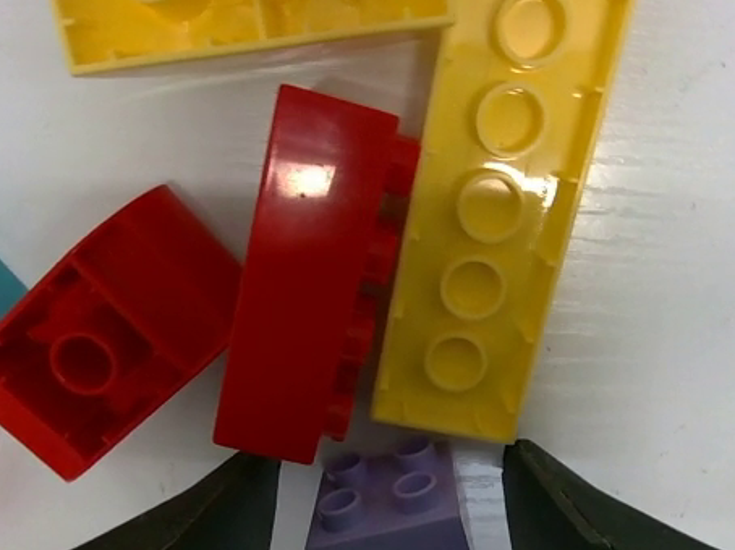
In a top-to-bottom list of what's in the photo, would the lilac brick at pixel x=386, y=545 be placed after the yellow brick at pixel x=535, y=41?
yes
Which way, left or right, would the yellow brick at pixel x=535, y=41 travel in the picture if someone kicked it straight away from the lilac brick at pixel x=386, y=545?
right
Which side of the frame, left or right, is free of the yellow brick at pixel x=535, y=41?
left
